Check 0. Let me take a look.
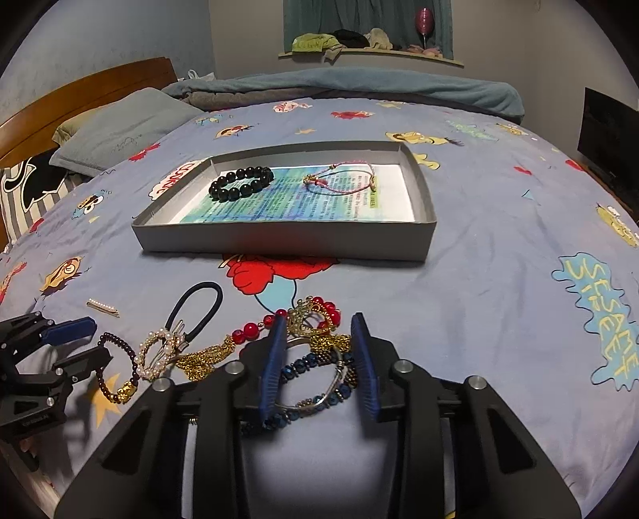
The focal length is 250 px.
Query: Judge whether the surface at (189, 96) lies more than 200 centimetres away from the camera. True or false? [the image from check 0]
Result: False.
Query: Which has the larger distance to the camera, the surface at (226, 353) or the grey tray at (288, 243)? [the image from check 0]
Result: The grey tray at (288, 243).
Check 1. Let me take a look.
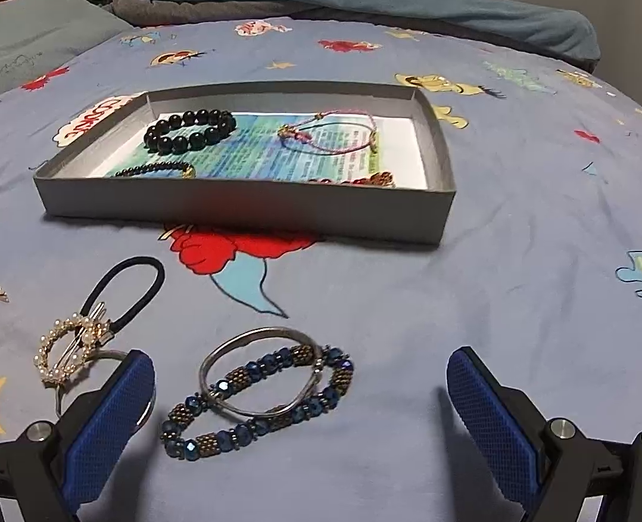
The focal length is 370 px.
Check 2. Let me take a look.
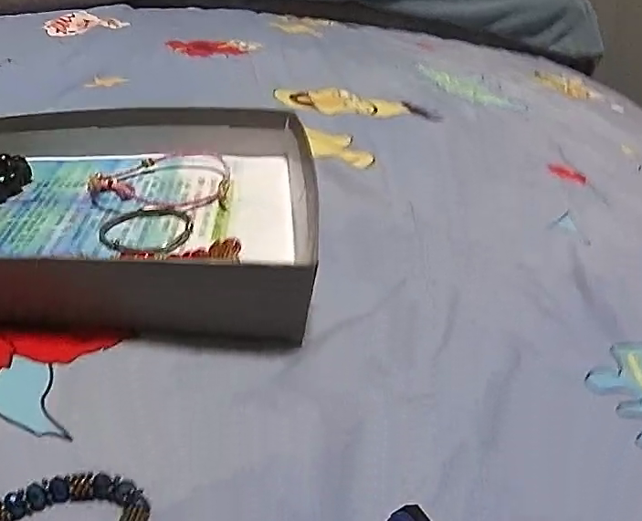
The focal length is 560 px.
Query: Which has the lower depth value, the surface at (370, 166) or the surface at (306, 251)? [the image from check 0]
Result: The surface at (306, 251).
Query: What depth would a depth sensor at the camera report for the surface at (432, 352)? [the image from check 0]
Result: 11.9 centimetres.
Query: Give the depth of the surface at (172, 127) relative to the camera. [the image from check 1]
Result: 33.6 centimetres.
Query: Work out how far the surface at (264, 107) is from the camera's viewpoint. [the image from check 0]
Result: 81.9 centimetres.
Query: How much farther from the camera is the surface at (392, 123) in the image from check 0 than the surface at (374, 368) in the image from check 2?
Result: 30.5 centimetres.
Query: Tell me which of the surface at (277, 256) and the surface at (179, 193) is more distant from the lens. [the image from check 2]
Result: The surface at (179, 193).
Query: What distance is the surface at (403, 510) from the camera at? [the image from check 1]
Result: 9.9 centimetres.
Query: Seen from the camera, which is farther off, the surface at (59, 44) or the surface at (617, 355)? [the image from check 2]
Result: The surface at (59, 44).
